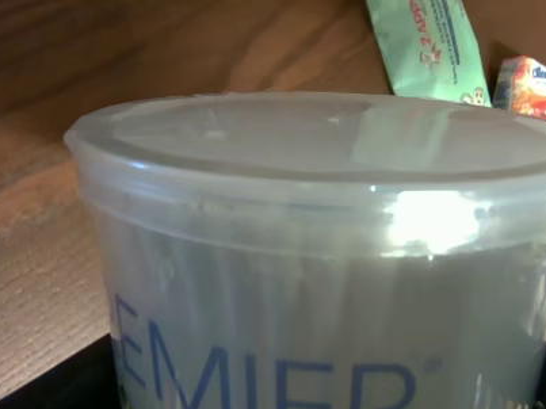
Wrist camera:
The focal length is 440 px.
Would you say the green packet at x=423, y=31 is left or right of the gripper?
right
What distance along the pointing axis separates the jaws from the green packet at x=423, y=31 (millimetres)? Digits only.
214
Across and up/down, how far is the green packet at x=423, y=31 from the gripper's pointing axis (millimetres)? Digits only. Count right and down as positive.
[63, -41]
